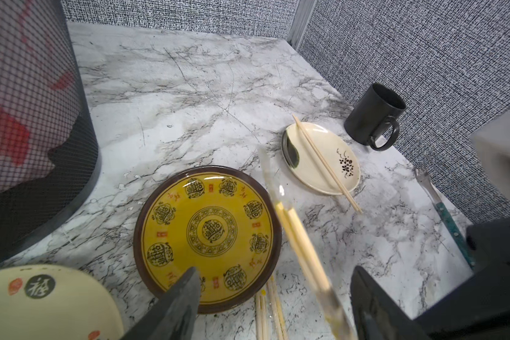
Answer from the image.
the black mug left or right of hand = Right
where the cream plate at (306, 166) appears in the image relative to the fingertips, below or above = Above
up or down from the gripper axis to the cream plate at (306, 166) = Down
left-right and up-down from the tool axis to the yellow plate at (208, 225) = Left 0.07 m, then down 0.07 m
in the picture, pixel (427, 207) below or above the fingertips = Above
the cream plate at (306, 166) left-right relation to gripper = Right
